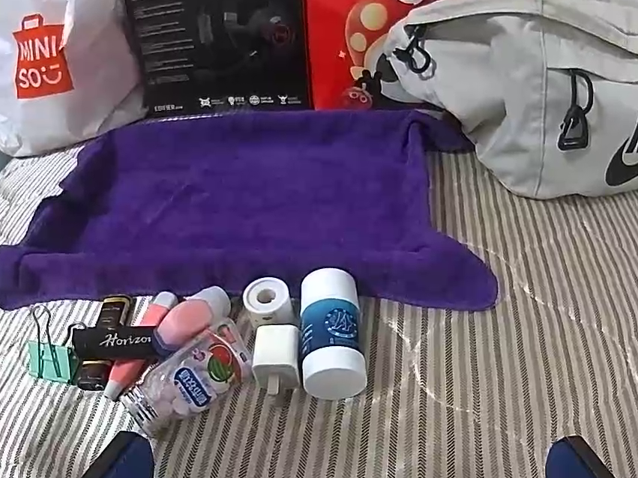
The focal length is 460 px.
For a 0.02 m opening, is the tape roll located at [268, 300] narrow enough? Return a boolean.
False
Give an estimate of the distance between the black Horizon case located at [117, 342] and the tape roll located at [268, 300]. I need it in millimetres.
102
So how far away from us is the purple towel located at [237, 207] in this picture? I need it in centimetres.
38.0
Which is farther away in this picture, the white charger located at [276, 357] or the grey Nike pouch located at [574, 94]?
grey Nike pouch
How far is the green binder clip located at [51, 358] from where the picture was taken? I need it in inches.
10.7
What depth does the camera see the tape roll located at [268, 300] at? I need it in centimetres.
29.0
